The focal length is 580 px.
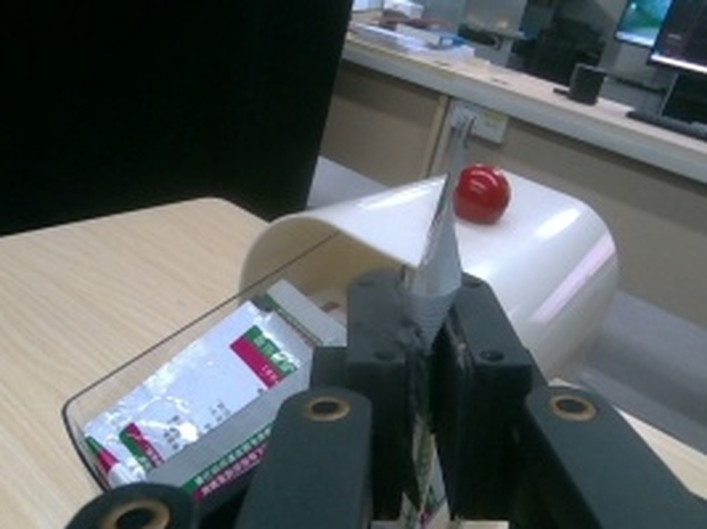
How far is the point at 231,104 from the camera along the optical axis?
4.412 ft

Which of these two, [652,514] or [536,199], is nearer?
[652,514]

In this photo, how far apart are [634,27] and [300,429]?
3.44 m

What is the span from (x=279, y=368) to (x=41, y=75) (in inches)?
40.09

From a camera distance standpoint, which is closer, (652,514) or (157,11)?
(652,514)

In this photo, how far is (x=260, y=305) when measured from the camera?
0.760ft

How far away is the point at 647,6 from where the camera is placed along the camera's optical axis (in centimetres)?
287.5

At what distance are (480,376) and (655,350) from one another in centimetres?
212.3

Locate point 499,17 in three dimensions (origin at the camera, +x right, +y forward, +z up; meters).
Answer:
(0.856, 3.387, 1.453)

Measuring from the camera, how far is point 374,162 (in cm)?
188.0

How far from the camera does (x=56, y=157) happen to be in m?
1.09

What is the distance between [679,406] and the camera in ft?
5.45

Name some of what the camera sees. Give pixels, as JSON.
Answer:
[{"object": "sachet", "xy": [440, 255]}]

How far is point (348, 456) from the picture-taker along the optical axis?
62 mm

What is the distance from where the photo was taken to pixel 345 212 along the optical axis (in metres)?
0.22

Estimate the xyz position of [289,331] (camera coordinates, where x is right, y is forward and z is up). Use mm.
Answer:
(-25, 226, -27)

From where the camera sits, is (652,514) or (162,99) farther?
(162,99)

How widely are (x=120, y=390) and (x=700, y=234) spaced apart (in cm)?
150.8
